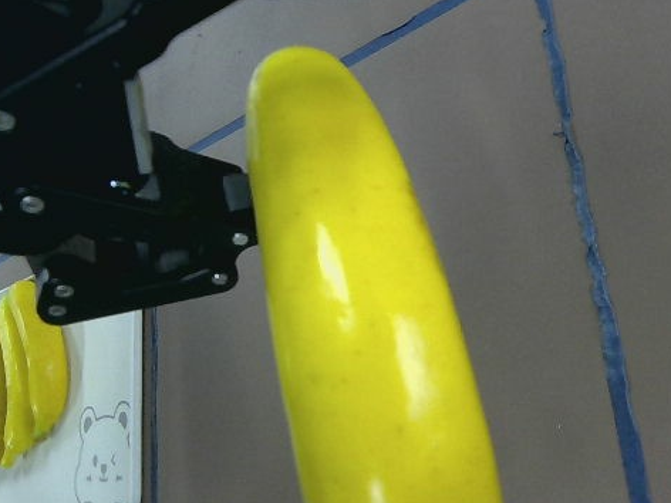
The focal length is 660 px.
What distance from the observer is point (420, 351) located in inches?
4.78

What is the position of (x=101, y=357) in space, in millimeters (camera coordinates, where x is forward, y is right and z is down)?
(646, -226, 102)

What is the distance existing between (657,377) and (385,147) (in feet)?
0.684

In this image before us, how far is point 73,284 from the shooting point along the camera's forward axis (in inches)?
7.55

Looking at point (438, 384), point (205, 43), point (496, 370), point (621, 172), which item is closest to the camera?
point (438, 384)

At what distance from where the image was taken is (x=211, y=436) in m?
0.510

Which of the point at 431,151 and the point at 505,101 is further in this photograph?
the point at 431,151

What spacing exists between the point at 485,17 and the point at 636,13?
0.090 meters

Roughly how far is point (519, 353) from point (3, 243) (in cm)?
25.5

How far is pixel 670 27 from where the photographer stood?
1.000ft

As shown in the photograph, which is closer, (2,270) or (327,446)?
(327,446)

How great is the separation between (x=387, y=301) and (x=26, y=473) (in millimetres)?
731

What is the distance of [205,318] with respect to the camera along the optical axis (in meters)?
0.538

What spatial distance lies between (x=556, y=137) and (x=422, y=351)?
0.252m

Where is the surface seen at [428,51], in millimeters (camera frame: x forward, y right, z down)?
(407, 59, -126)

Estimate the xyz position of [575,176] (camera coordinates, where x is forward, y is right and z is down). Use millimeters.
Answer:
(330, 122, -38)

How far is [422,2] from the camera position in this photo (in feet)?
1.367

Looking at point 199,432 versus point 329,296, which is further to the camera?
point 199,432

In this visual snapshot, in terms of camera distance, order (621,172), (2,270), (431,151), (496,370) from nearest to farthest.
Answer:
(621,172) → (496,370) → (431,151) → (2,270)

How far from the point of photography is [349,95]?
15.6 centimetres

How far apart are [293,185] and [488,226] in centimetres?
24.0

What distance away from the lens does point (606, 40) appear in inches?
12.87

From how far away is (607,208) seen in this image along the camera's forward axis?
0.317 metres
